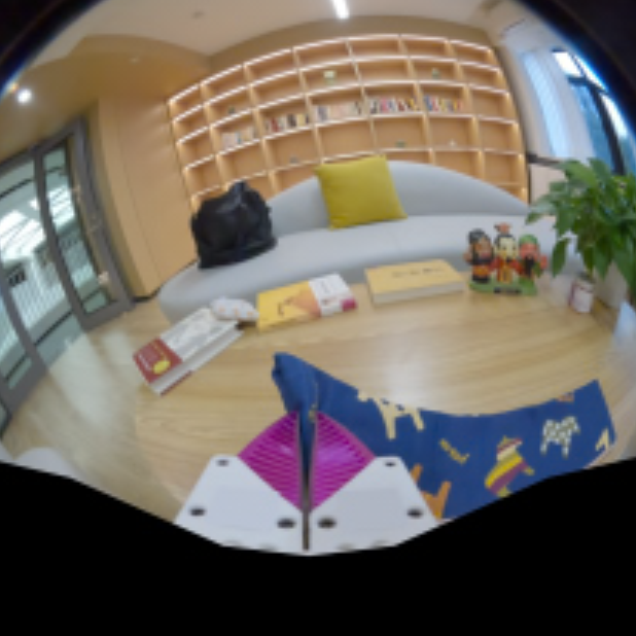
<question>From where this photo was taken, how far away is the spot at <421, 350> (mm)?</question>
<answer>approx. 399 mm</answer>
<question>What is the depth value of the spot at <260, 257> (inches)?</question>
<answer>approx. 45.2 in</answer>
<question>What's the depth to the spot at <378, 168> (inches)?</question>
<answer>approx. 49.0 in</answer>
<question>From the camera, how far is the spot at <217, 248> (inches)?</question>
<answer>approx. 42.9 in</answer>
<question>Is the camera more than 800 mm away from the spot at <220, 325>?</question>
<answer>no</answer>
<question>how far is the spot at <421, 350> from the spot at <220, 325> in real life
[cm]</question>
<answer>approx. 37.0 cm</answer>
